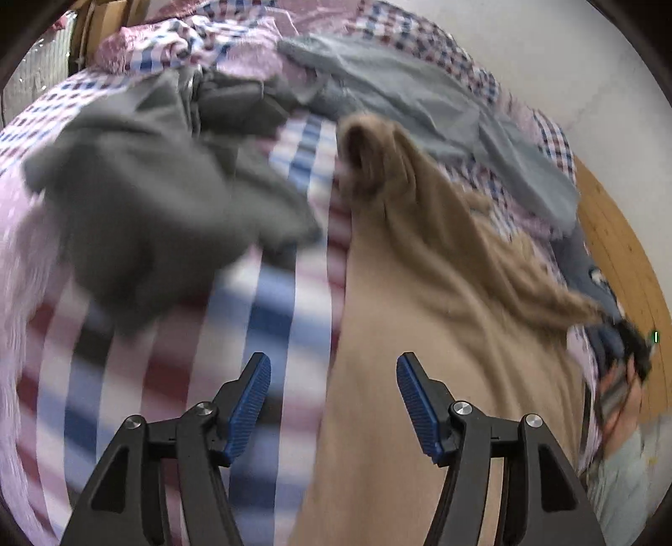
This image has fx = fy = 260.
Distance of the checked bedsheet at (269, 328) from the lens? I need it in centimeters. Reply in plain English.
In camera coordinates, the checked bedsheet at (269, 328) has a depth of 14.3 cm.
Report the depth value at the tan garment at (420, 336). I need it in centimeters. Reply in plain English.
The tan garment at (420, 336) sits 18.6 cm from the camera.
How much distance separates the camera from the point at (329, 355)? I need it in centimeters. Reply in plain English.
The z-distance from the camera to the point at (329, 355) is 15.1 cm.
Am I right that the point at (332, 364) is closer to the camera than the point at (369, 164), or not?
yes
